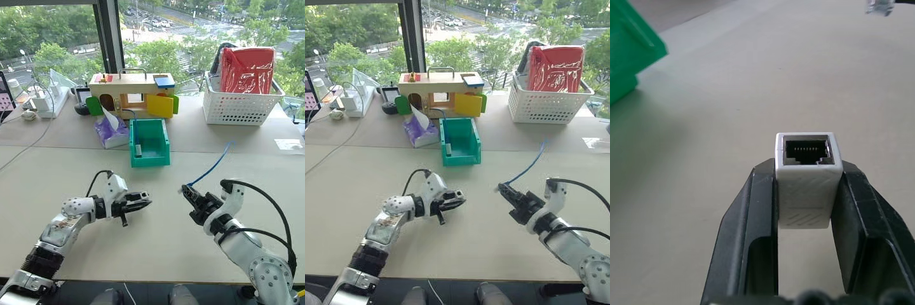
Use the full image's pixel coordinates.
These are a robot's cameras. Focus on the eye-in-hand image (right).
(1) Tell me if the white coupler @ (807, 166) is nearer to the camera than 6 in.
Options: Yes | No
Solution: Yes
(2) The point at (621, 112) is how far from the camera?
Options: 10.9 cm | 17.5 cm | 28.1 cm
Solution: 17.5 cm
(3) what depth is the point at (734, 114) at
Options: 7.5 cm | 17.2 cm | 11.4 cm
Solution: 17.2 cm
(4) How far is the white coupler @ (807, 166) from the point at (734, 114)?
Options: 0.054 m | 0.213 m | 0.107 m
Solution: 0.107 m
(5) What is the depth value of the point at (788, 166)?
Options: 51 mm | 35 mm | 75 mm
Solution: 75 mm
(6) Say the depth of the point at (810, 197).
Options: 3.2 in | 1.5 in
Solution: 3.2 in
